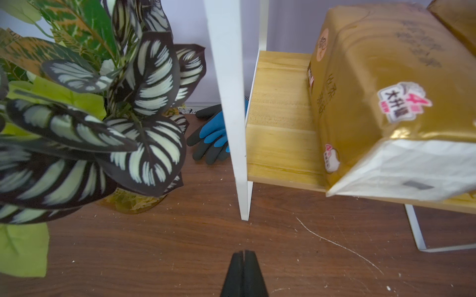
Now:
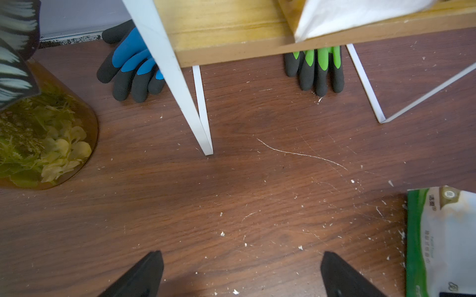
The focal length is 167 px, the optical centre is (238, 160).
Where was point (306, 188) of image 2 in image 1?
[337, 280]
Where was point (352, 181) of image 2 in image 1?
[388, 288]
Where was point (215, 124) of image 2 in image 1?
[261, 195]
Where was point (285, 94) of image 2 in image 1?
hidden
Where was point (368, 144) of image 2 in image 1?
[408, 252]
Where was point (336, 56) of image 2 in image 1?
hidden
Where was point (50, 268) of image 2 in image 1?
[112, 280]
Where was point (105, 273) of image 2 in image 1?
out of view
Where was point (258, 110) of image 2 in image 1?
[300, 192]
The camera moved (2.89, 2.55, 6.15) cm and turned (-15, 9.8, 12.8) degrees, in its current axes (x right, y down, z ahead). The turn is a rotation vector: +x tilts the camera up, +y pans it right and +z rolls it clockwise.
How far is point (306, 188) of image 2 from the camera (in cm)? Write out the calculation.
Same point in image 1: (337, 280)
Lens distortion: small, but non-square pixels can throw off triangulation
Estimated depth ≈ 24.1 cm
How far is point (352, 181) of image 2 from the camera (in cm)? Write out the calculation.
Same point in image 1: (388, 288)
Lens distortion: small, but non-square pixels can throw off triangulation
Estimated depth ≈ 24.7 cm
